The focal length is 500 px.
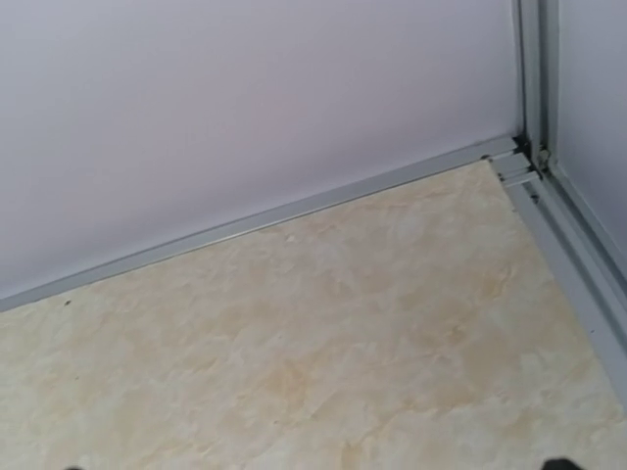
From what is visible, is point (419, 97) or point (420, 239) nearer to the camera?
point (420, 239)

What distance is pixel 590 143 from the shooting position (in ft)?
1.321

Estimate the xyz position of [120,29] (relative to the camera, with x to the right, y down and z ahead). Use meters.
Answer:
(-0.148, -0.163, 0.365)

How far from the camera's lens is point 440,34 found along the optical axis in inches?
15.81

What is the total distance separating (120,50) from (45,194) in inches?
7.05

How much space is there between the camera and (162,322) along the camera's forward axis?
43.7 centimetres

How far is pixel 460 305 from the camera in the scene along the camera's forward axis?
359mm

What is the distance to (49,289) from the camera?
52.6cm

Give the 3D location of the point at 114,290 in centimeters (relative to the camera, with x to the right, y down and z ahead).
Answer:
(-19.7, 5.6, 48.5)

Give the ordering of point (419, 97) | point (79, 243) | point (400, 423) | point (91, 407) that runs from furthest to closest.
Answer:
point (79, 243)
point (419, 97)
point (91, 407)
point (400, 423)

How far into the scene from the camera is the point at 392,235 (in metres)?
0.423

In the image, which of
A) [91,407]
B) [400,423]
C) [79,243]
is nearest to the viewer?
[400,423]

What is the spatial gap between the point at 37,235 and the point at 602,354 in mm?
536

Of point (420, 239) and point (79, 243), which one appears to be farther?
point (79, 243)

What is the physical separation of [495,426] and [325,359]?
5.12 inches

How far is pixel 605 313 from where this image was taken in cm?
33.2

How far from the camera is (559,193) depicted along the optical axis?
0.431 meters

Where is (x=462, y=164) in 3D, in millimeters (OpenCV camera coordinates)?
(148, -67, 464)

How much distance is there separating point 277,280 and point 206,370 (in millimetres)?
98

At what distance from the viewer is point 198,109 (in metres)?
0.425

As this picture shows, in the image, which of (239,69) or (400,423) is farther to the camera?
(239,69)

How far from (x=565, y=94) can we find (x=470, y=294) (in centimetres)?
21.8

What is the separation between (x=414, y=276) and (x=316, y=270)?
84 mm
